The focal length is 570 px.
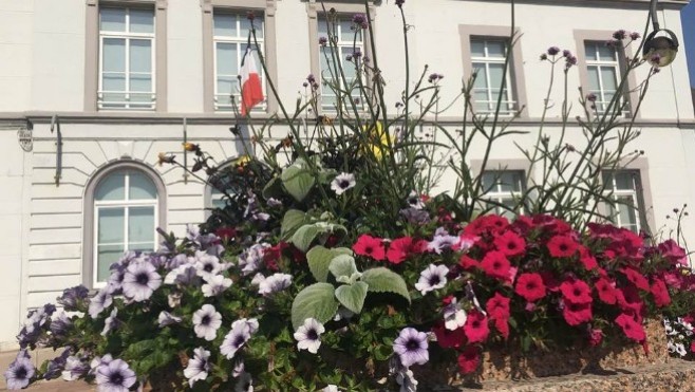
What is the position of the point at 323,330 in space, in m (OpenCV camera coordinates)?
(-0.06, 0.37, 1.56)

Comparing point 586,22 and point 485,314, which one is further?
point 586,22

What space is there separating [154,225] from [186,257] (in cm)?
886

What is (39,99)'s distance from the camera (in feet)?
31.9

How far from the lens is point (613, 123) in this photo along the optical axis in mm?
2578

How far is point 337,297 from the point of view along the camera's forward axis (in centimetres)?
161

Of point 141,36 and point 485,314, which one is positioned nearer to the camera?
point 485,314

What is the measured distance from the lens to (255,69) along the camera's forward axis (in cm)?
1009

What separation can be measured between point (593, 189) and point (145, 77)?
32.0ft

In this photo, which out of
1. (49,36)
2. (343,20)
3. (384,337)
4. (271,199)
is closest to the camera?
(384,337)

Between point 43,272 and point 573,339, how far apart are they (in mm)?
9446

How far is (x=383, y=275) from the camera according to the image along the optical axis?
169 cm

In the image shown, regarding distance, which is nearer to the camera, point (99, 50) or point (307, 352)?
point (307, 352)

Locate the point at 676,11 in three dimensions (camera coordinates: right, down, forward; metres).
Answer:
(7.85, -4.41, 13.58)

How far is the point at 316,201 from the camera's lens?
2.32 metres

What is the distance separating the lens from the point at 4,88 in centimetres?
975

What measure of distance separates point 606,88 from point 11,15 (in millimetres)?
12342

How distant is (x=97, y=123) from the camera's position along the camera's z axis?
9.93m

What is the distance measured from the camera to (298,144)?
2.36 metres

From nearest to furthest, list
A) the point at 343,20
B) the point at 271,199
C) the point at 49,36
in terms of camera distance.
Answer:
the point at 271,199, the point at 49,36, the point at 343,20

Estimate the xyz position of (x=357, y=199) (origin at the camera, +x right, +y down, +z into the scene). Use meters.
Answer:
(0.04, 0.01, 2.22)

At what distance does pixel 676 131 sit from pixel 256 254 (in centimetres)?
1367

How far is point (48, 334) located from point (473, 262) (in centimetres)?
137
